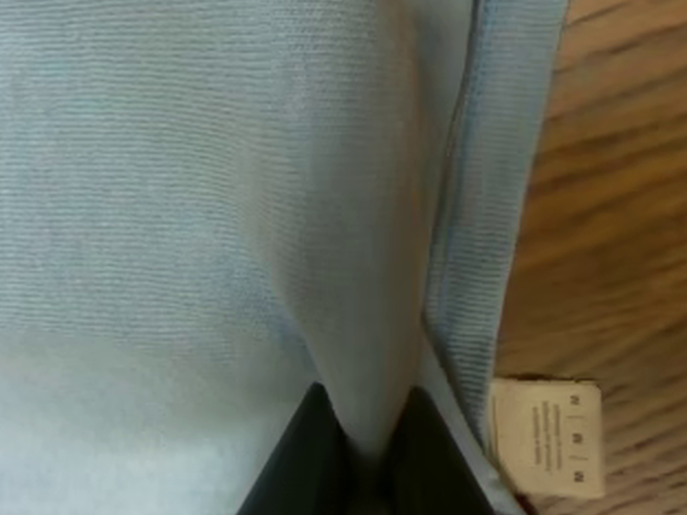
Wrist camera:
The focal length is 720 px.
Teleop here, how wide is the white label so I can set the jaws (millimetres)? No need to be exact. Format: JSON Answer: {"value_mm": 24}
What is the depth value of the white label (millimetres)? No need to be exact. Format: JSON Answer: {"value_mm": 160}
